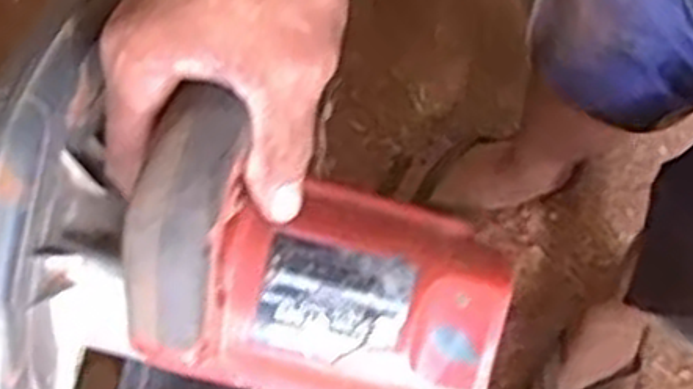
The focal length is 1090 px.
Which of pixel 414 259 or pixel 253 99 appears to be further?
pixel 414 259

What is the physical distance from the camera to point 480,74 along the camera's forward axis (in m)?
1.381

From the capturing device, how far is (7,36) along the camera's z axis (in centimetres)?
148.8

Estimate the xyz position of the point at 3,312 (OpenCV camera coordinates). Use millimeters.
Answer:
(-132, 46, 408)

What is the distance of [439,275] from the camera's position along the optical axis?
1.459ft

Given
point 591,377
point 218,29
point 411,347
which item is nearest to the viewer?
point 218,29

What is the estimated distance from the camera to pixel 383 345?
440 mm

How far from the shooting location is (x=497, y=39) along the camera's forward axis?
4.537 ft

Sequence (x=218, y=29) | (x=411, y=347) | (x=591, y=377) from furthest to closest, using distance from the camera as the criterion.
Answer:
(x=591, y=377) > (x=411, y=347) > (x=218, y=29)

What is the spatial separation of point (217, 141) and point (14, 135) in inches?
3.28

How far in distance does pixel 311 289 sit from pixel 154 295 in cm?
7.7

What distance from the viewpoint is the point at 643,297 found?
867 millimetres

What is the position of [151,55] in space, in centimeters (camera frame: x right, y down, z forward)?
(-6.8, -4.9, 37.7)

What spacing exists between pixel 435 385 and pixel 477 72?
0.974m

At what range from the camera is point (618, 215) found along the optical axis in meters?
1.366

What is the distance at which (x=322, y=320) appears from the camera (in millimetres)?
440

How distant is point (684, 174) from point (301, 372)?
505 mm

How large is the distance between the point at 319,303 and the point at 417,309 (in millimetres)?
40

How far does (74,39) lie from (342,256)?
138 millimetres

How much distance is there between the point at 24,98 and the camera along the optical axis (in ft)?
1.320

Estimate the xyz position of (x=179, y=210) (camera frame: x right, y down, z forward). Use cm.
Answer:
(-5.6, 0.6, 36.2)
